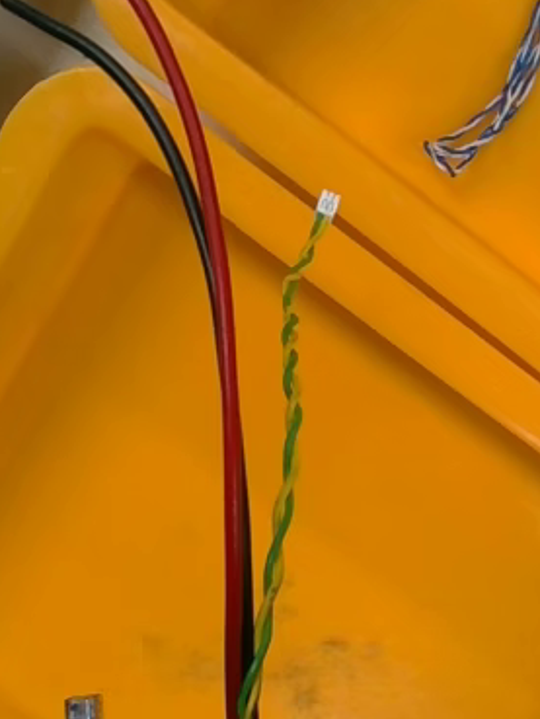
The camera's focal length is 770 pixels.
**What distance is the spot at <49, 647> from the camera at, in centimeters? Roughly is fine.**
31 centimeters.

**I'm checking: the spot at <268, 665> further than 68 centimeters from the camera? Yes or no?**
No.

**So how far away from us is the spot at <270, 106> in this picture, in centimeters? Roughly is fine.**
20 centimeters.

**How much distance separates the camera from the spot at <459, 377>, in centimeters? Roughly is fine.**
21 centimeters.

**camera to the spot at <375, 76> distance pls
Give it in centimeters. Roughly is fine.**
25 centimeters.

